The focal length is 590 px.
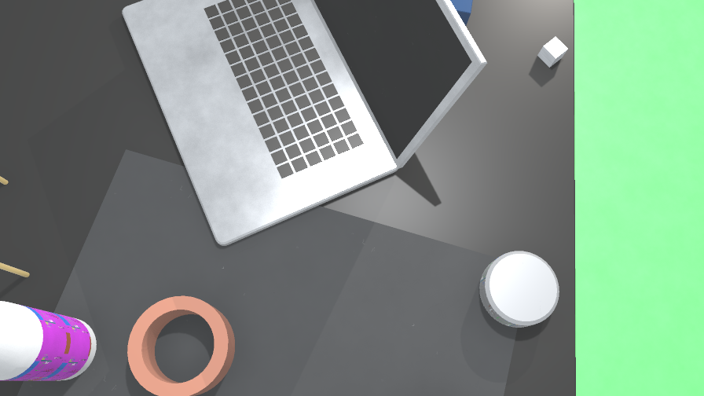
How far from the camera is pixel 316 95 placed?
754 millimetres

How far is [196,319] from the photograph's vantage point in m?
0.68

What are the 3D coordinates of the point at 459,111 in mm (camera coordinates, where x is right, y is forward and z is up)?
(140, 771, 113)

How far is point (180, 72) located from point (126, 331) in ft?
1.07

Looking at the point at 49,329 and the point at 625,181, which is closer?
the point at 49,329

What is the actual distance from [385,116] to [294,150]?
0.12 m

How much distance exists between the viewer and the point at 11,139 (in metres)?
0.74

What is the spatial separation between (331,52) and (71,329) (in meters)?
0.45

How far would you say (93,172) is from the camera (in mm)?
730

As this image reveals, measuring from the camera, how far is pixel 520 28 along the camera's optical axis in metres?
0.81

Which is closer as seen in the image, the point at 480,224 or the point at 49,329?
the point at 49,329

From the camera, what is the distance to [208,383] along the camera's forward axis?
613 mm

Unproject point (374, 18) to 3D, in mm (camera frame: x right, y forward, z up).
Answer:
(25, 671, 204)

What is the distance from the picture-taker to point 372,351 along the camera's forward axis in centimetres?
67.5

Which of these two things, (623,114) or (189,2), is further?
(623,114)

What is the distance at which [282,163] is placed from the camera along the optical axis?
28.58 inches

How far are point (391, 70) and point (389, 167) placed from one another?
4.81 inches
